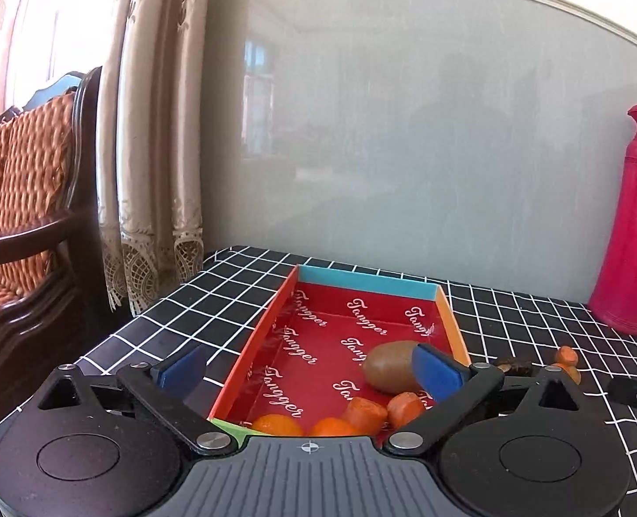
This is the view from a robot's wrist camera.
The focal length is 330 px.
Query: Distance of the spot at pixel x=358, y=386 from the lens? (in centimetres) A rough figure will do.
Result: 27 centimetres.
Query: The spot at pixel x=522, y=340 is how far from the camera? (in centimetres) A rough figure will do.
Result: It's about 36 centimetres away.
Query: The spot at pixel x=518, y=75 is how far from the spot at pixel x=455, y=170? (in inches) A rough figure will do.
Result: Roughly 8 inches in a straight line.
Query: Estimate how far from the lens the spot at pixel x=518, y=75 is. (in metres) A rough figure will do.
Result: The camera is 0.41 metres from the spot at pixel x=518, y=75.
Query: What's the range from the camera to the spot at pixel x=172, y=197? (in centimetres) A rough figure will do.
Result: The depth is 57 centimetres.
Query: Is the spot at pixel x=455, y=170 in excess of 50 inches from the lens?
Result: No
